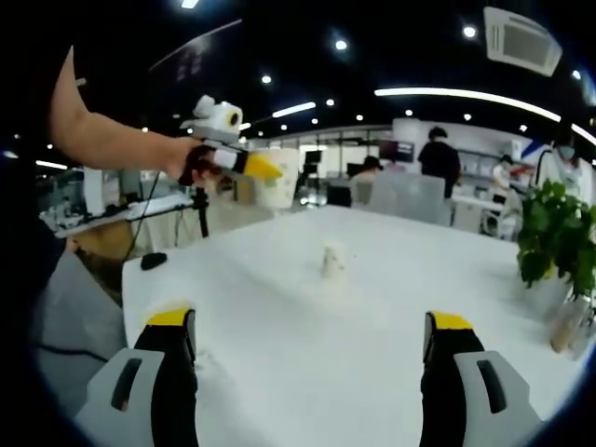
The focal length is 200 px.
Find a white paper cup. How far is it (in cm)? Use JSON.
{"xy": [274, 195], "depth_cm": 26.5}
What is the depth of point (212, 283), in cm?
40.9
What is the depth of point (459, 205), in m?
2.032
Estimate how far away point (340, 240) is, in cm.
68.8
